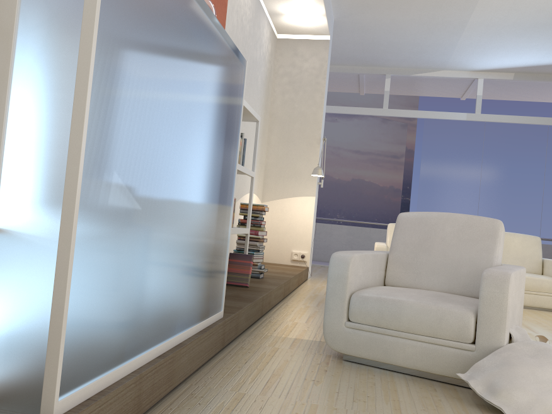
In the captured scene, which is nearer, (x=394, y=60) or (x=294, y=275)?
(x=294, y=275)

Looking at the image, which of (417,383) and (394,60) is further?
(394,60)

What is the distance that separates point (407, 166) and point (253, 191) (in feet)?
44.2

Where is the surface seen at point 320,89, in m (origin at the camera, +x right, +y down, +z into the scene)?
(0.59, -1.56, 7.41)

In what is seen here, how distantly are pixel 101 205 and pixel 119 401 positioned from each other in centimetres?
61

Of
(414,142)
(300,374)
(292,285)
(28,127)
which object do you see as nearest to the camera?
(28,127)

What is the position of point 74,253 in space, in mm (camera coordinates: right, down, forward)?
(-507, 116, 1393)

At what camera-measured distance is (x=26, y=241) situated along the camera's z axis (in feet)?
4.59

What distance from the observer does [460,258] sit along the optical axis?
3.28 metres

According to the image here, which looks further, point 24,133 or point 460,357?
point 460,357

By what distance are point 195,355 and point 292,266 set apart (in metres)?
4.69

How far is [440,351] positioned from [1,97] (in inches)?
87.8

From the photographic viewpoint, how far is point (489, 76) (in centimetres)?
956

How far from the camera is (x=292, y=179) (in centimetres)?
741

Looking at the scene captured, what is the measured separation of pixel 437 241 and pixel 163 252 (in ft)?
6.34

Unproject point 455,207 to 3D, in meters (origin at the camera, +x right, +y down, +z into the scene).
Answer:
(3.05, 0.01, 9.59)

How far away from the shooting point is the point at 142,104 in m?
1.72

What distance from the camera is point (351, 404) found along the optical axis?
226 cm

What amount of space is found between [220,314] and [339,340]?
0.65 meters

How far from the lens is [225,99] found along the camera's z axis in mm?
2678

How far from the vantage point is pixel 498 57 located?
875 centimetres

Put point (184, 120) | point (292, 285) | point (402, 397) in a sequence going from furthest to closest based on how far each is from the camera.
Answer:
point (292, 285), point (402, 397), point (184, 120)

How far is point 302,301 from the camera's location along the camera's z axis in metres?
5.16
